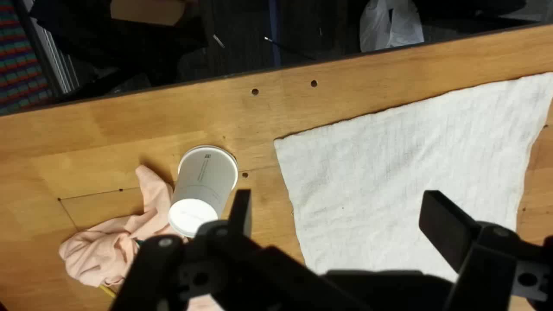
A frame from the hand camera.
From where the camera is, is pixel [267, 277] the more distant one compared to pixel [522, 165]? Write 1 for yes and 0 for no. 0
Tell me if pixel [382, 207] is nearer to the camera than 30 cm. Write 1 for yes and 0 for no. 0
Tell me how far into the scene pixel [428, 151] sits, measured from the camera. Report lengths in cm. 47.5 cm or so.
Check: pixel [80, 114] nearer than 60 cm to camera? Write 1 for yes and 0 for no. 1
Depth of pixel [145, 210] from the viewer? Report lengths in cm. It's roughly 49.8 cm from the lens.
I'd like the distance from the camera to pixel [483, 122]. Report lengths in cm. It's about 45.3 cm away.
